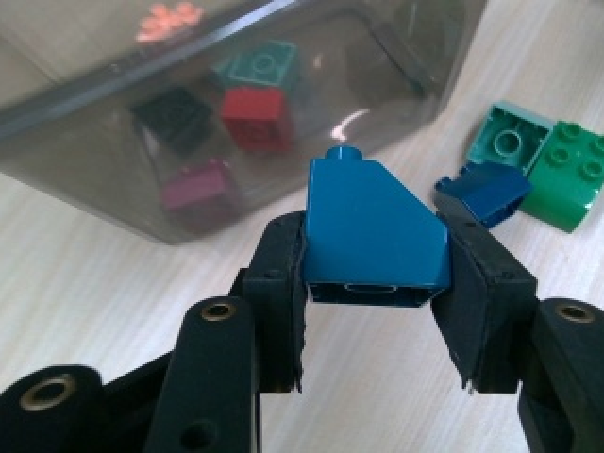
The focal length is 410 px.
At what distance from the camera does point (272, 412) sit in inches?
7.69

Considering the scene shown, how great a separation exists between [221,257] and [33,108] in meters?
0.130

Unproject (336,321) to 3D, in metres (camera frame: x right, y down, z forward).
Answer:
(0.018, 0.048, 0.206)

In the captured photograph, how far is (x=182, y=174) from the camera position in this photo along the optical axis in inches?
6.93

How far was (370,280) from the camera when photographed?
0.298 ft

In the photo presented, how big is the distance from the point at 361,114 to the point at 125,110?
10.6 centimetres

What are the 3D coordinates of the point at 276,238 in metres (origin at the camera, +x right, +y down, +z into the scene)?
(-0.006, 0.003, 0.093)

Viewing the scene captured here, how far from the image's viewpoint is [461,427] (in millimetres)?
177

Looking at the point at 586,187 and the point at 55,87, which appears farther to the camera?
the point at 586,187

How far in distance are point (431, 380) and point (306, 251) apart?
5.03 inches

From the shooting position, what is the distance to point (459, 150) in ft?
0.751

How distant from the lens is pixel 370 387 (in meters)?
0.191

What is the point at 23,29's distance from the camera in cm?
22.4

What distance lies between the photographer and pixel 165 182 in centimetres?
17.6

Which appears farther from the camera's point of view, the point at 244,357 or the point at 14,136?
the point at 14,136

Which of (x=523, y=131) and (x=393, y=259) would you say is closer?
(x=393, y=259)

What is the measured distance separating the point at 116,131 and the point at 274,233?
0.076 m

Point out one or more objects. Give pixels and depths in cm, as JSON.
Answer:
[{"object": "blue block", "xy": [370, 234], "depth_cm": 9.7}, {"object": "bin", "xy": [78, 180], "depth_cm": 15.4}]
